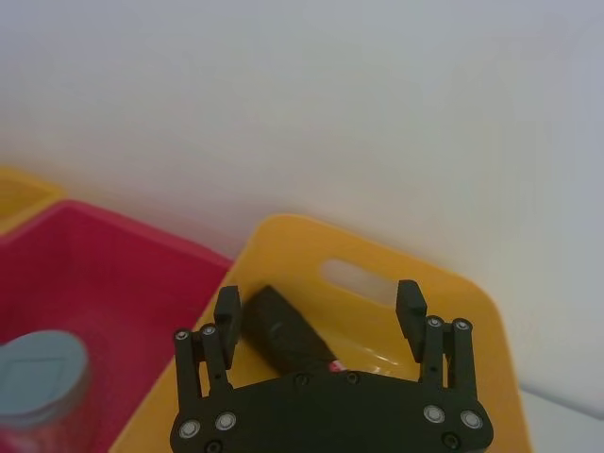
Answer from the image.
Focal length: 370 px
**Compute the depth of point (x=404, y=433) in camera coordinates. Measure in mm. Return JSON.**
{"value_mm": 97}

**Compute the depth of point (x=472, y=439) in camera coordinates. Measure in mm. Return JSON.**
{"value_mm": 95}

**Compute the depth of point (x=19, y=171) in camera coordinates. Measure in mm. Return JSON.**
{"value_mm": 342}

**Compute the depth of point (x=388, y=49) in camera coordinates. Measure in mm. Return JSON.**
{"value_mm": 237}

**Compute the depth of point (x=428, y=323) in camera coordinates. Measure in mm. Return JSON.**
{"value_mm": 150}

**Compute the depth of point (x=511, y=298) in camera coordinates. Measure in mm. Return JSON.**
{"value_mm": 330}

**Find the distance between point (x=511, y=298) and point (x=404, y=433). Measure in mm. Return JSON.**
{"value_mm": 283}

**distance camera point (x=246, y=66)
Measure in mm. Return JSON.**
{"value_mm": 275}

